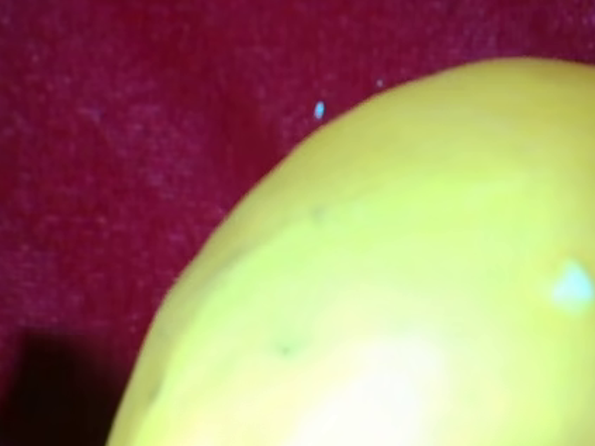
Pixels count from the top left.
[request] How far from the camera would you say the point at (464, 58) is? Answer in inches.
[reply] 4.7 in.
[request] How much distance separates the camera from the mango at (439, 306)? Answer in inches.
[reply] 2.9 in.
